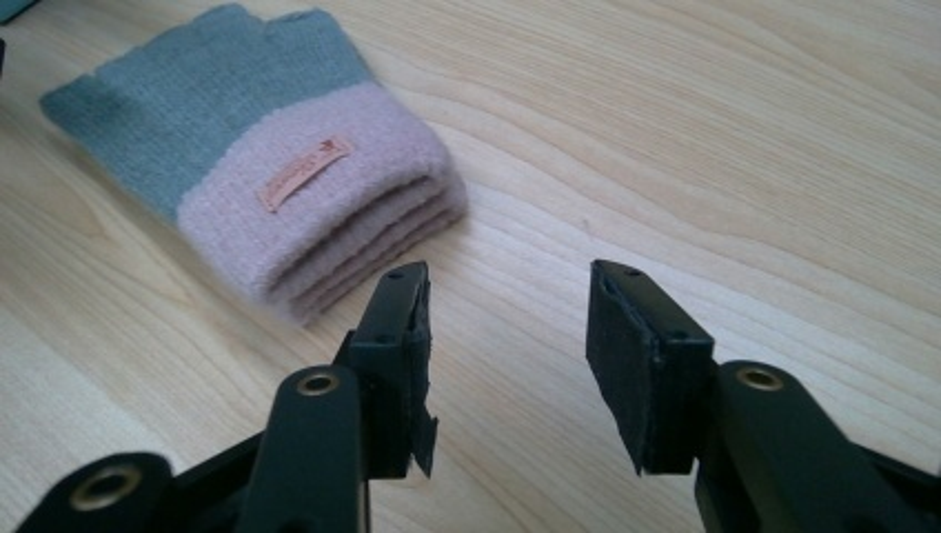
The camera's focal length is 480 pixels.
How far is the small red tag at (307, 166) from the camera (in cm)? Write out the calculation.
Physical size: about 3.1 cm
Edge pixels: (263, 201), (343, 138)
Size in the image = sqrt((343 - 263)^2 + (201 - 138)^2) = 102 px
Depth = focal length * physical size / size in the image = 480 * 3.1 / 102 = 14.6 cm
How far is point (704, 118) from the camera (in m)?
0.196
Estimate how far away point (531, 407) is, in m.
0.151
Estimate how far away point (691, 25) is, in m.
0.218
